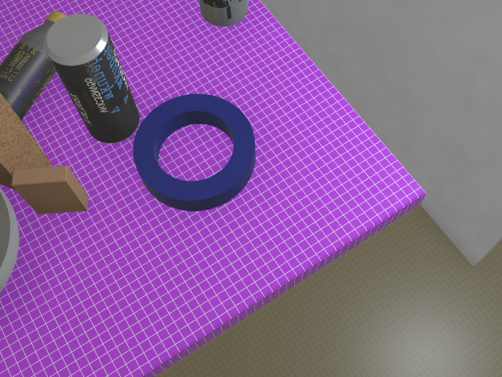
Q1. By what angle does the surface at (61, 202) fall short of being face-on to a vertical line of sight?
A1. 90°

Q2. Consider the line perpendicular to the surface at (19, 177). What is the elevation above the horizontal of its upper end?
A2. 90°

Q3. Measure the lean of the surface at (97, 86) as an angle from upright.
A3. 0°

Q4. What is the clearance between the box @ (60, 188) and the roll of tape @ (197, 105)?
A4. 2.1 inches

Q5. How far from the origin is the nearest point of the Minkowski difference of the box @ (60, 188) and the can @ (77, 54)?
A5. 2.3 inches

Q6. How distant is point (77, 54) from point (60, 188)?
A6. 4.6 inches

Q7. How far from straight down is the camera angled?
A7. 26°

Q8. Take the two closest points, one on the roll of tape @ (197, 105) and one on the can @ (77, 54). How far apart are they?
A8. 0.4 inches

